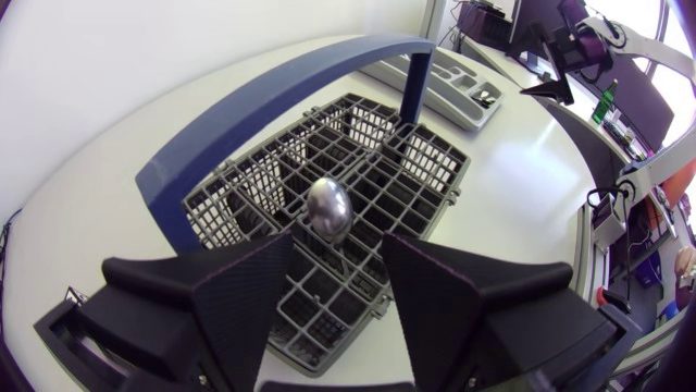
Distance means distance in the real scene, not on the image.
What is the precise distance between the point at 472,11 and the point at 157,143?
1.484 meters

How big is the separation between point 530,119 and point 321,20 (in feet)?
2.391

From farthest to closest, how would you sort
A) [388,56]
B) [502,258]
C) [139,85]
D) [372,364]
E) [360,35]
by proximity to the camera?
1. [360,35]
2. [139,85]
3. [502,258]
4. [372,364]
5. [388,56]

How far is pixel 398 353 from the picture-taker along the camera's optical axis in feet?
0.636

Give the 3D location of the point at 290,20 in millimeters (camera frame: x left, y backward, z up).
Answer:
(143, -630, 478)

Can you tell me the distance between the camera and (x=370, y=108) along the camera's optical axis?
0.808ft

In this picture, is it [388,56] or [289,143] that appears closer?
[388,56]

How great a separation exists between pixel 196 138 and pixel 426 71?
0.599 feet

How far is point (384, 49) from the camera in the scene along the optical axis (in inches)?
4.30

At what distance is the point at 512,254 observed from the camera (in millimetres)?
269

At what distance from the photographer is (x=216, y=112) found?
0.223ft

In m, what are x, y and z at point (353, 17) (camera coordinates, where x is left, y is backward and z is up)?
(-0.062, -0.805, 0.614)

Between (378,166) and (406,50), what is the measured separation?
3.75 inches

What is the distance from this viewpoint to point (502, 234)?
290 millimetres

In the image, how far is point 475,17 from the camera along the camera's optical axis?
37.80 inches

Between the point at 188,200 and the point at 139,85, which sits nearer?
the point at 188,200

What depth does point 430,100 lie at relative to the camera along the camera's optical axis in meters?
0.460
